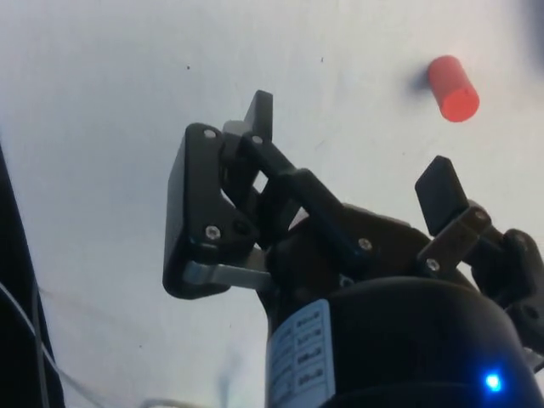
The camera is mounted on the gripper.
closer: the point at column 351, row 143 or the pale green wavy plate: Pale green wavy plate not visible.
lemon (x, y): Lemon not found.
